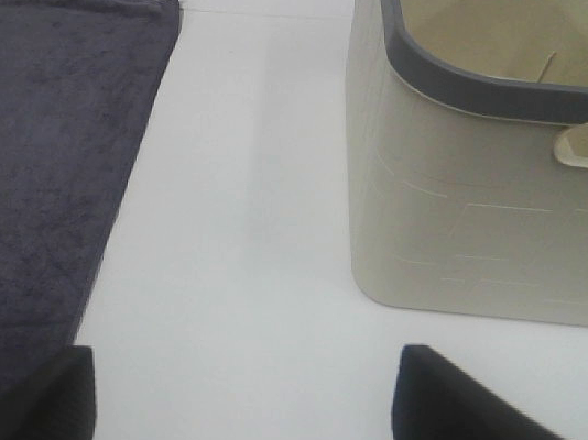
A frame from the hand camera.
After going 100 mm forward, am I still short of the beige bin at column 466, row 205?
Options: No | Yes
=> Yes
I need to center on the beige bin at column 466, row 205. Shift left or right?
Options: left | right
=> right
